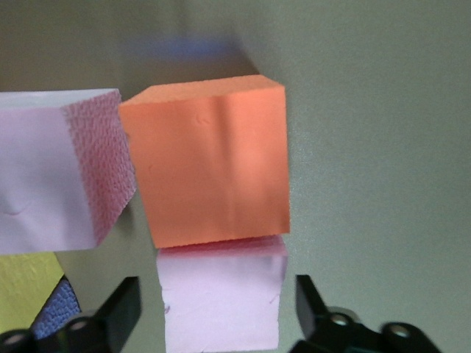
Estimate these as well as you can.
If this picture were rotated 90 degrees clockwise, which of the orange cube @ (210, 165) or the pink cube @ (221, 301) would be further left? The pink cube.
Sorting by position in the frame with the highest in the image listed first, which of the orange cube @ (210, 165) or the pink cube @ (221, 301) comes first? The orange cube.
